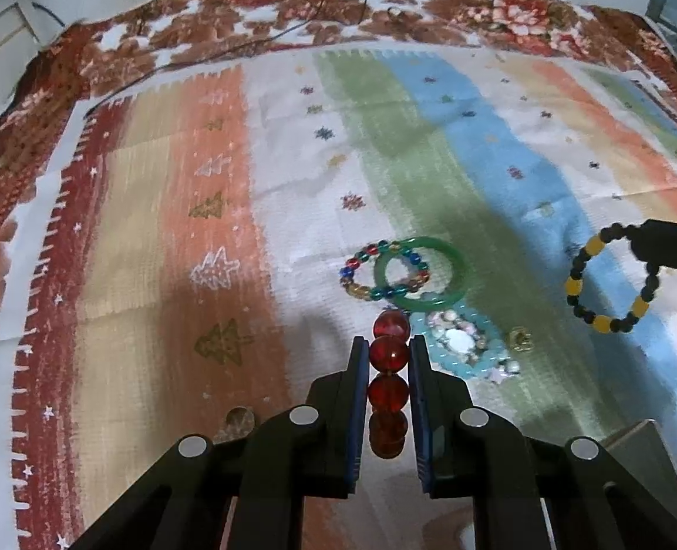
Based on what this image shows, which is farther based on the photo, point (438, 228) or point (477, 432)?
point (438, 228)

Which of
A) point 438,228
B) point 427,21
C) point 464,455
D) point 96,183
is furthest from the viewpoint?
point 427,21

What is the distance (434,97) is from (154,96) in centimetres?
42.4

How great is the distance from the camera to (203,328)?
25.8cm

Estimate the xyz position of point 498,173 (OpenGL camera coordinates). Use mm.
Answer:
(175, 113, -360)

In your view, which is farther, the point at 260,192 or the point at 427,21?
the point at 427,21

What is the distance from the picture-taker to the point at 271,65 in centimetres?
49.7

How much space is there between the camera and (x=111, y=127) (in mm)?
420

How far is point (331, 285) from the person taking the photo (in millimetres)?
282

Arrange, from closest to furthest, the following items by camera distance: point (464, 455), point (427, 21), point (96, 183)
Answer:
point (464, 455) < point (96, 183) < point (427, 21)

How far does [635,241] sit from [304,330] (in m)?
0.224

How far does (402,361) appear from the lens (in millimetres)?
112

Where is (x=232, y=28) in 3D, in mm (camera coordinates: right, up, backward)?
(-233, 487, -583)

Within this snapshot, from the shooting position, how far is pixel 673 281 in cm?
27.6

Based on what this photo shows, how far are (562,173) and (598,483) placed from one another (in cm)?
41.7

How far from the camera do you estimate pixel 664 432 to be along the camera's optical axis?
0.183 m

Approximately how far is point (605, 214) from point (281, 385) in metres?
0.386

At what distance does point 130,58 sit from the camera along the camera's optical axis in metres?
0.536

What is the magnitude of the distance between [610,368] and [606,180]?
0.277 meters

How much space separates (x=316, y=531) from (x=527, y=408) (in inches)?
6.59

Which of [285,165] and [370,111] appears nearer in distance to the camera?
[285,165]

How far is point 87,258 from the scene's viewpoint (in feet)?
0.973

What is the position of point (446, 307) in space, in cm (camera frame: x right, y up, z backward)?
(8.3, -2.5, -26.9)
